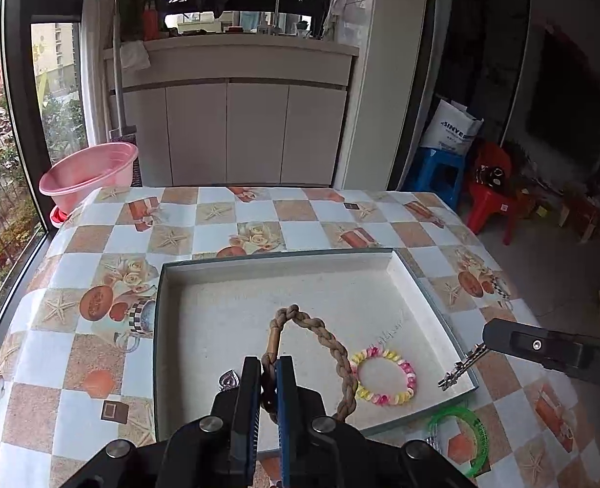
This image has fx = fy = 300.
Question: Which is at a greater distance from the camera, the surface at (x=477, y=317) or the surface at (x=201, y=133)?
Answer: The surface at (x=201, y=133).

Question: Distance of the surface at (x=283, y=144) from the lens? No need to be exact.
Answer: Roughly 150 centimetres.

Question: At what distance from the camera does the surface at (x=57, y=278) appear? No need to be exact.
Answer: Roughly 29 centimetres.

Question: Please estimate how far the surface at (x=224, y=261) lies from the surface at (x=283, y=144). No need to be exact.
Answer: Roughly 129 centimetres.

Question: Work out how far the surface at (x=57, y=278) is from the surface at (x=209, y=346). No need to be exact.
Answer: Roughly 23 centimetres.

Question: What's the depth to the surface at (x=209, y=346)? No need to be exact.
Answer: Roughly 27 centimetres.

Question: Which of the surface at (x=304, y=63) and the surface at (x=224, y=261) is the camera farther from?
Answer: The surface at (x=304, y=63).

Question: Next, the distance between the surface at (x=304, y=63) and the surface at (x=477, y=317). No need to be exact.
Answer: Roughly 131 centimetres.

